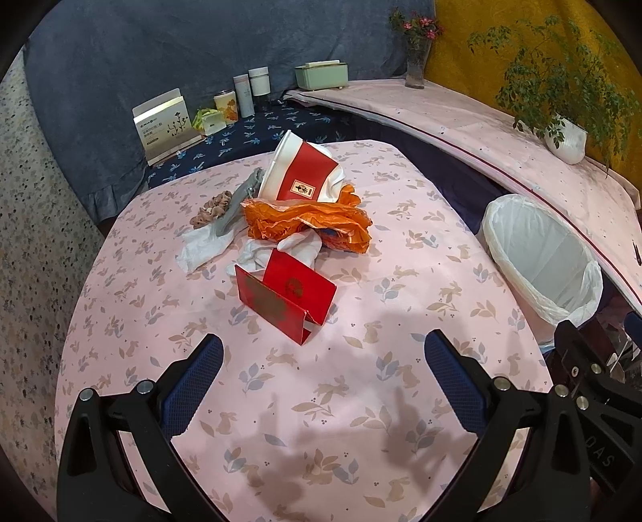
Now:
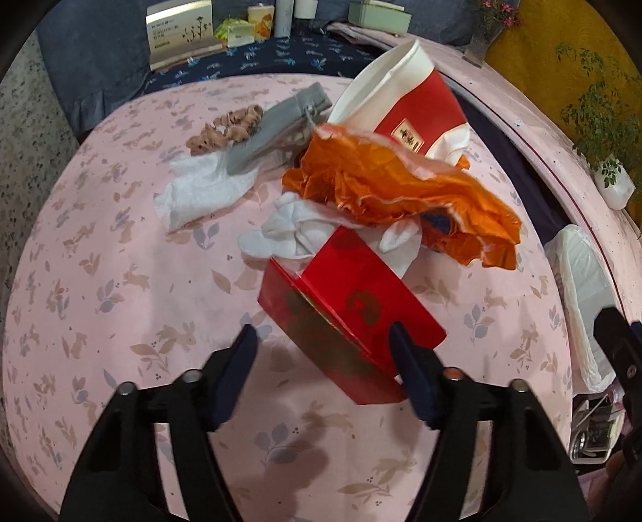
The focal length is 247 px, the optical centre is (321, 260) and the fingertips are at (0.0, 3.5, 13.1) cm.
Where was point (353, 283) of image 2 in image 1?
[285, 277]
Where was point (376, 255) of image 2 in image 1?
[294, 258]
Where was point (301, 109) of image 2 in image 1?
[246, 190]
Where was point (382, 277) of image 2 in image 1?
[299, 269]
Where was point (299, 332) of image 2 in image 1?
[262, 309]
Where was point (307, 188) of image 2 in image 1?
[254, 233]
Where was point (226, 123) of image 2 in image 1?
[212, 205]
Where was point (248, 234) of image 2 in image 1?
[230, 265]
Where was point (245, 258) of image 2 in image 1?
[231, 280]
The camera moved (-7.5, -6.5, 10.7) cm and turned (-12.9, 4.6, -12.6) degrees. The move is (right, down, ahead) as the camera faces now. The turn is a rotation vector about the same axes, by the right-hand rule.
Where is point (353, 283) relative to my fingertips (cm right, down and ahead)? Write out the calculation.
Same point in image 1: (285, 277)
Lens distortion: small
With the camera's turn undone = (285, 277) rotated by (12.9, -4.6, 12.6) degrees = (267, 210)
Parallax in x = 267 - 353 = -86 px
Pixels from centre = 267 - 321 = -54 px
Depth = (focal length * move right - pixels from centre * move ahead) / parallax = (247 * (-7.5) - (-54) * 10.7) / (-86) = (-1852.5 - (-577.8)) / (-86) = -1274.7 / (-86) = 14.8 cm
Right of the camera = (x - centre x) * depth / focal length = (353 - 321) * 14.8 / 247 = 1.9 cm
Down from the camera = (y - centre y) * depth / focal length = (283 - 260) * 14.8 / 247 = 1.4 cm
From the fingertips = (right, down, depth) - fingertips = (1.9, 1.4, 14.8) - (0.0, 3.5, 13.1) = (1.9, -2.1, 1.7) cm
Would the fingertips close on that exact spot? no
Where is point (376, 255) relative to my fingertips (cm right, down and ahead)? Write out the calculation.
Same point in image 1: (294, 258)
Lens distortion: small
With the camera's turn undone = (294, 258) rotated by (12.9, -4.6, 12.6) degrees = (280, 193)
Parallax in x = 280 - 376 = -96 px
Pixels from centre = 280 - 321 = -41 px
Depth = (focal length * move right - pixels from centre * move ahead) / parallax = (247 * (-7.5) - (-41) * 10.7) / (-96) = (-1852.5 - (-438.7)) / (-96) = -1413.8 / (-96) = 14.7 cm
Right of the camera = (x - centre x) * depth / focal length = (376 - 321) * 14.7 / 247 = 3.3 cm
Down from the camera = (y - centre y) * depth / focal length = (255 - 260) * 14.7 / 247 = -0.3 cm
From the fingertips = (right, down, depth) - fingertips = (3.3, -0.3, 14.7) - (0.0, 3.5, 13.1) = (3.3, -3.8, 1.6) cm
Would the fingertips close on that exact spot? no
